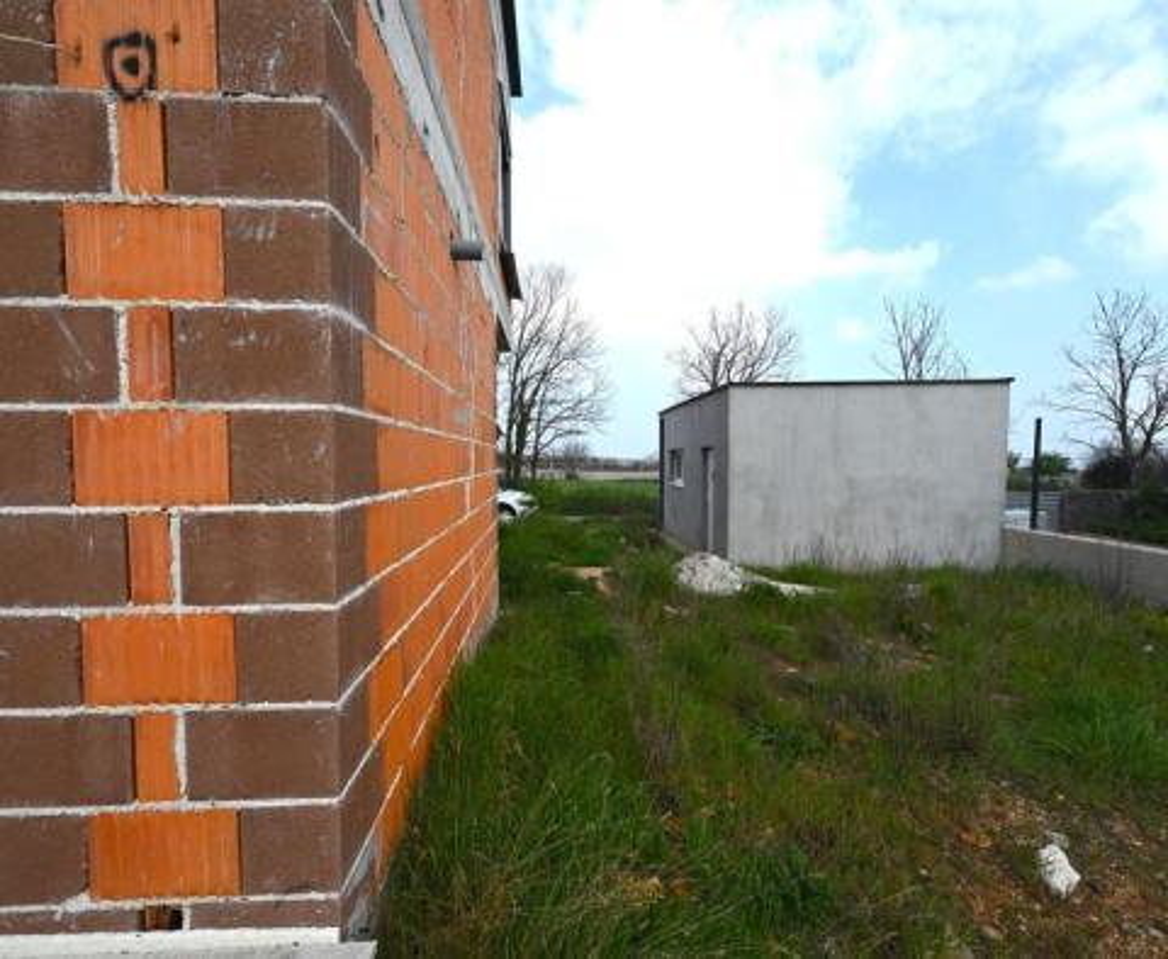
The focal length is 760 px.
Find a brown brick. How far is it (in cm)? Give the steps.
Pixel: (266, 356)
Edge pixels: (176, 351), (358, 363)
Apparent size = sqrt((358 - 176)^2 + (363 - 351)^2) = 182 px
True size: about 43.5 cm
Depth = focal length * true size / apparent size = 760 * 43.5 / 182 = 181.6 cm
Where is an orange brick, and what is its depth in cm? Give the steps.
Pixel: (144, 251)
Edge pixels: (66, 247), (222, 256)
Apparent size = sqrt((222 - 66)^2 + (256 - 247)^2) = 156 px
True size: about 36.7 cm
Depth = focal length * true size / apparent size = 760 * 36.7 / 156 = 178.8 cm
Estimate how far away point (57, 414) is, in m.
1.777
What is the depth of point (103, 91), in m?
1.774
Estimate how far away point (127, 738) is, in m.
1.806
